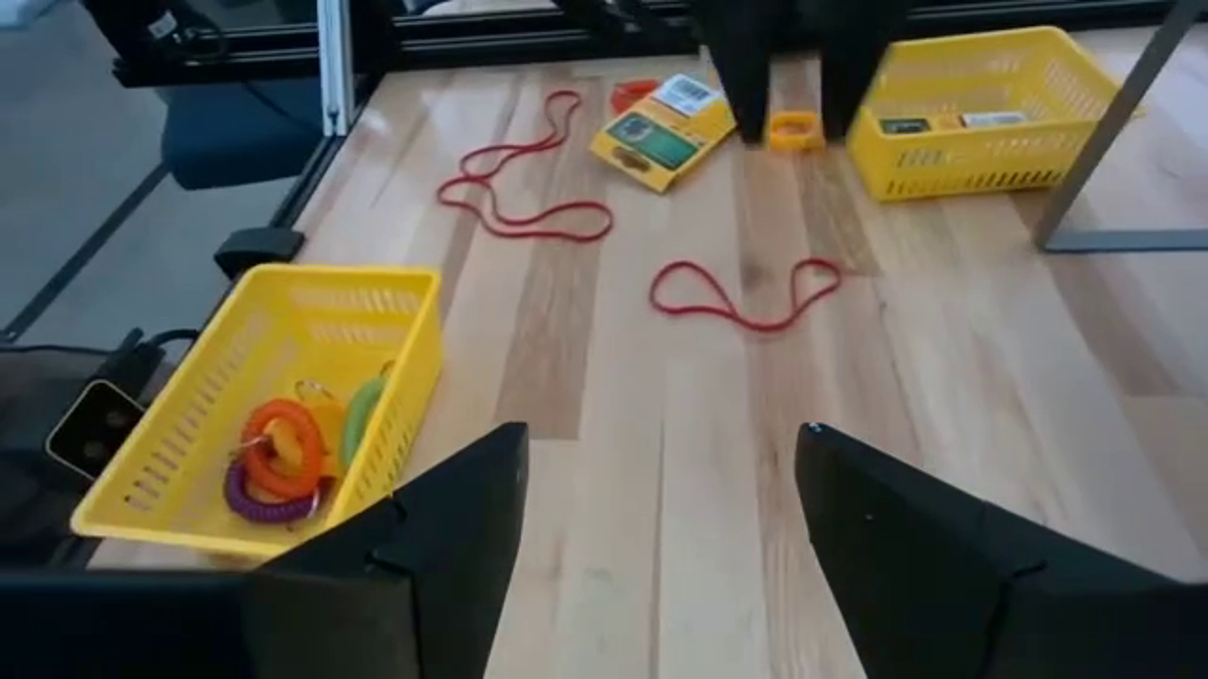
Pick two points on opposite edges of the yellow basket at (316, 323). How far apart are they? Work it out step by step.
Actual span ≈ 15.3 cm
Opposite edges: (200, 548), (398, 270)
Span in pixels = √((398 - 200)² + (548 - 270)²) = 341 px
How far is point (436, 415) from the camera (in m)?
0.329
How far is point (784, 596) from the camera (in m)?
0.254
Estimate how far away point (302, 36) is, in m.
0.616
